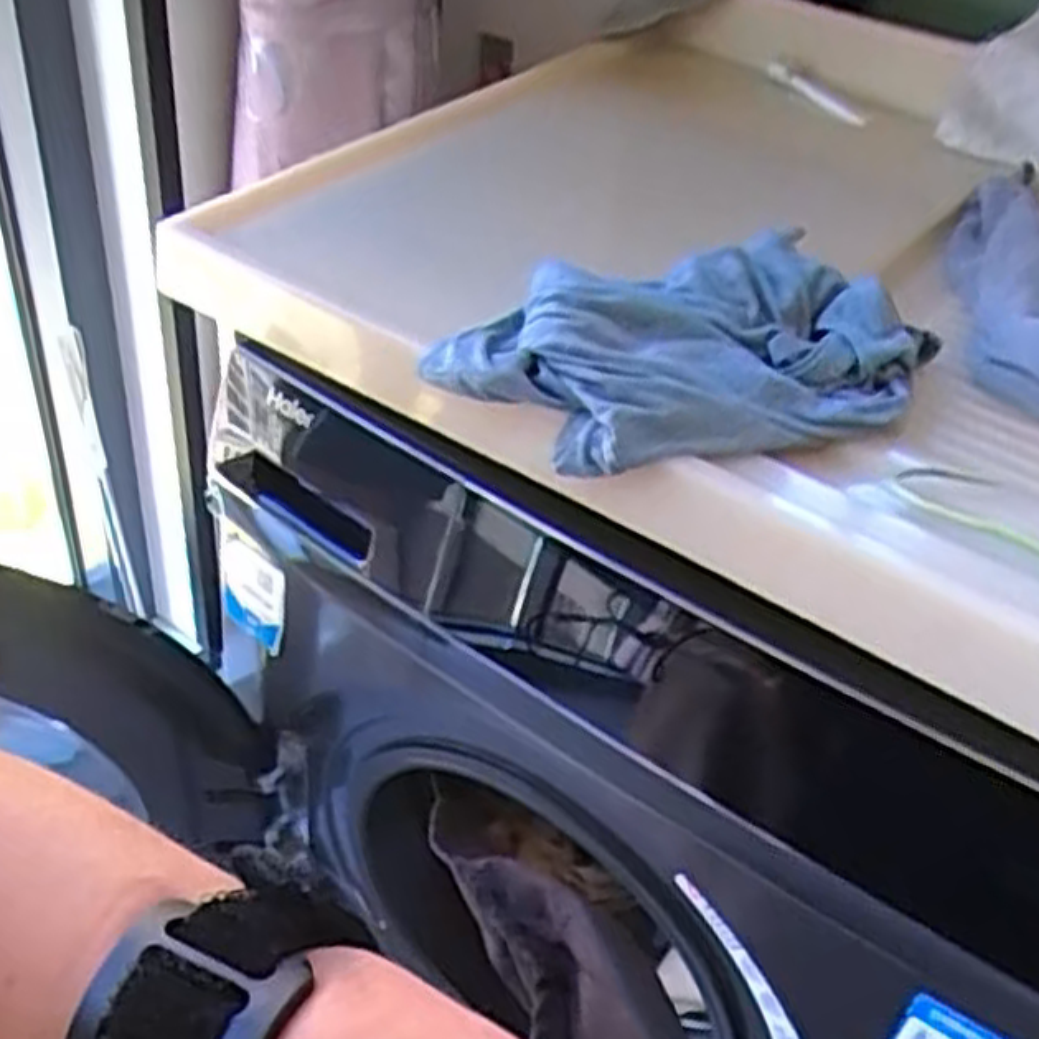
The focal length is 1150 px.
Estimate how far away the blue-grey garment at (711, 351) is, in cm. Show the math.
Edges: (429, 380), (898, 312)
Physical span ~ 22.8 cm
Apparent span = sqrt((898 - 429)**2 + (380 - 312)**2) = 474 px
Distance = focal length * physical span / apparent span = 1150 * 22.8 / 474 = 55.3 cm
